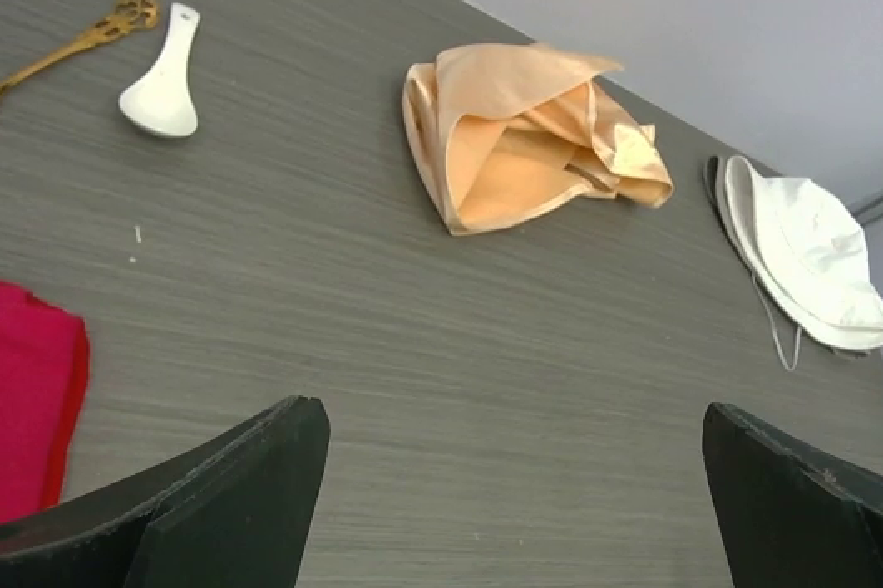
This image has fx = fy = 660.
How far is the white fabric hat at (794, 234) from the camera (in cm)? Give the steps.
Real span ≈ 29.1 cm
Opposite edges: (734, 156), (880, 346)
Apparent span = √((880 − 734)² + (346 − 156)²) = 240 px
Depth = focal length × real span / apparent span = 660 × 29.1 / 240 = 80.0 cm
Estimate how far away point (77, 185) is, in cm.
36.7
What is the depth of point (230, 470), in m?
0.103
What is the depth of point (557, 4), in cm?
66.4
